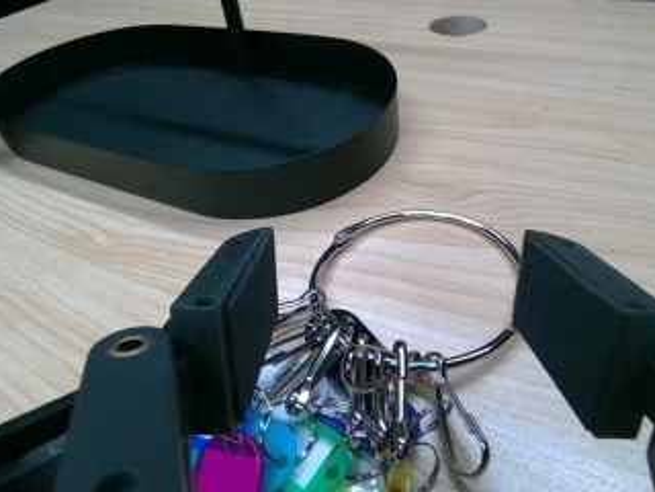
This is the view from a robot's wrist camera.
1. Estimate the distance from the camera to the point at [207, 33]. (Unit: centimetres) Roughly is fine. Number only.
35
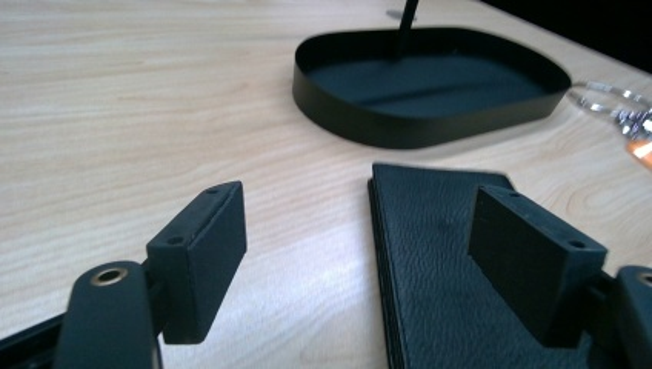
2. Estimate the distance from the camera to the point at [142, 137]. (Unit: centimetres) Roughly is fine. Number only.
22
